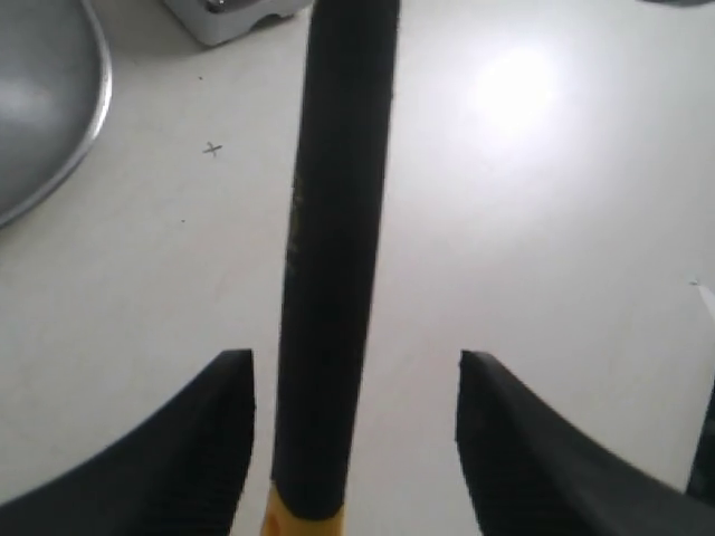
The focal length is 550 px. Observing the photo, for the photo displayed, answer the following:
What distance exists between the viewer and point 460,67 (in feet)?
1.279

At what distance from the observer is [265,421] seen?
0.233 metres

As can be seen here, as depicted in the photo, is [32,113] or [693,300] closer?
[32,113]

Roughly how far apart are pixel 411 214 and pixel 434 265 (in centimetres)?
3.2

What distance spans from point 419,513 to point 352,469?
3.7 cm

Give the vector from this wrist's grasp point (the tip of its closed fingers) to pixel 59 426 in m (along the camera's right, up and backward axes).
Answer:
(-0.109, -0.034, -0.082)

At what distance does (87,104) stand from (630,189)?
0.371m

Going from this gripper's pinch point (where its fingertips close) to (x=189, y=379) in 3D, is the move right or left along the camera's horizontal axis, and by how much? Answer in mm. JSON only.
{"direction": "left", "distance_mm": 70}

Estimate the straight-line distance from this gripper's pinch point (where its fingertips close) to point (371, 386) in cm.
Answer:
14.6

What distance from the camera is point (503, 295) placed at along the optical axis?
1.051ft

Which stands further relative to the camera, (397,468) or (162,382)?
(397,468)

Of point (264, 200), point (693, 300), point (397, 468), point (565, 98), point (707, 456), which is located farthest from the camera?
point (565, 98)

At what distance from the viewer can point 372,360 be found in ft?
0.877

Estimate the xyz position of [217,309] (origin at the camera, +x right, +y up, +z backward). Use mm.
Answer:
(-61, -30, -243)

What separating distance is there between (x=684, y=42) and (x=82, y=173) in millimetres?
584

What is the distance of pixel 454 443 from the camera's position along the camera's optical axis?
0.268 meters

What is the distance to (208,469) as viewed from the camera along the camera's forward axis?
8.7 cm

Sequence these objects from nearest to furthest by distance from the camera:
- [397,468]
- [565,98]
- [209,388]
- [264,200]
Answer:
[209,388] → [397,468] → [264,200] → [565,98]

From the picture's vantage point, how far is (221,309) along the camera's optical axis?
0.244 meters

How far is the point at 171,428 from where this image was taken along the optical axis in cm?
8.3

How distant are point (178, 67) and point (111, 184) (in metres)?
0.078

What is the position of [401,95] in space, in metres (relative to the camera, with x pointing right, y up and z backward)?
(0.030, 0.094, -0.352)

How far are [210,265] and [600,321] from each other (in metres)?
0.243

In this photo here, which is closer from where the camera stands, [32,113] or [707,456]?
[32,113]

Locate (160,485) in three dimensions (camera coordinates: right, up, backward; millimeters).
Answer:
(-24, -30, -68)

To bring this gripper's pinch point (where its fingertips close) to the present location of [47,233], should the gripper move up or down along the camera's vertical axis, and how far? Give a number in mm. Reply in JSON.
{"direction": "up", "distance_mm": 36}

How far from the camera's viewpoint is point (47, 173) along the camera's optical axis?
22.4cm
